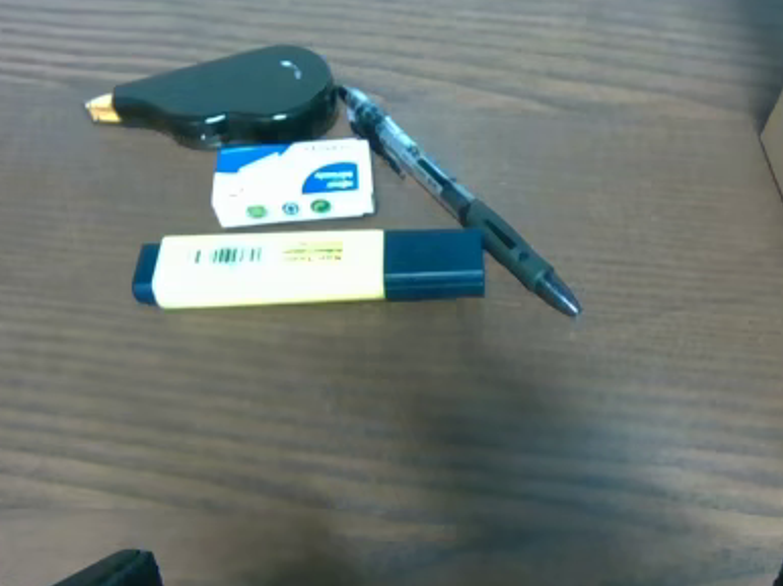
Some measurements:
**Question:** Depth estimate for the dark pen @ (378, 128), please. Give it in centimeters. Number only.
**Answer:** 25.9

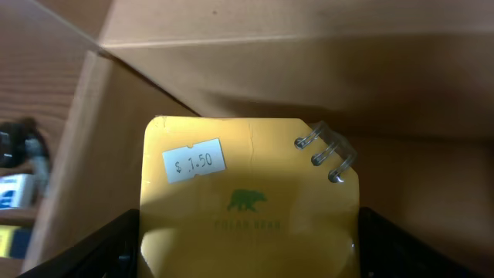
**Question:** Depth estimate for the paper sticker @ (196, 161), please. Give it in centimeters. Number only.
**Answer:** 8.2

